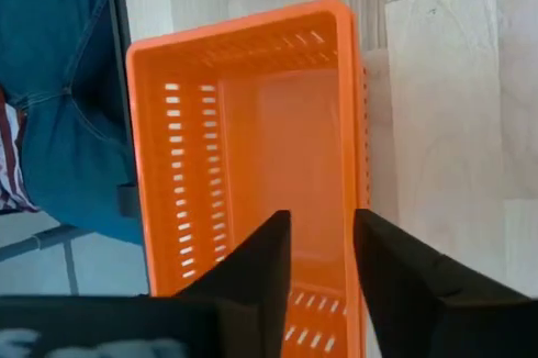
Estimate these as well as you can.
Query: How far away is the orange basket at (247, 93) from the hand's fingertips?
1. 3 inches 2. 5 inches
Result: 2. 5 inches
